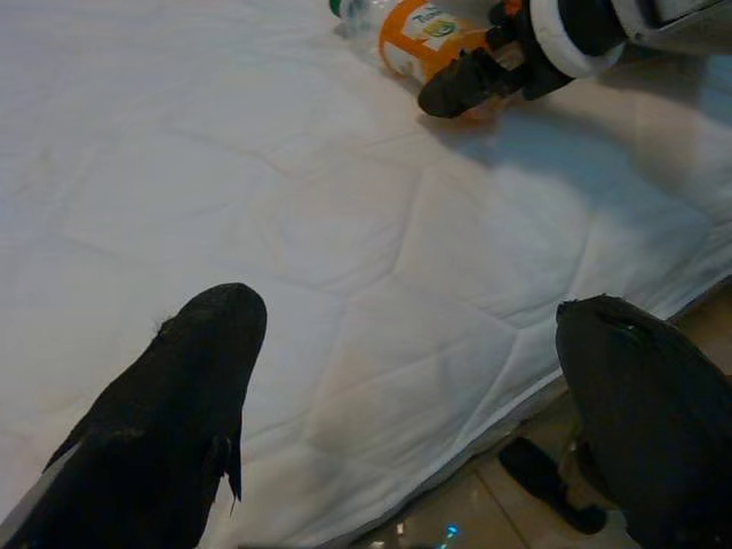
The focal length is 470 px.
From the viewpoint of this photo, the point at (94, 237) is 0.300 meters away.
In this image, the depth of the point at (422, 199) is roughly 0.300 meters.
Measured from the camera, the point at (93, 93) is 0.370 meters away.
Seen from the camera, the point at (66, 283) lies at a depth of 0.284 meters.
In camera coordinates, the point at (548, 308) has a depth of 0.290 meters.
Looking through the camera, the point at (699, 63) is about 0.342 meters away.
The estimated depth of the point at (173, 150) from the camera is 0.332 meters.
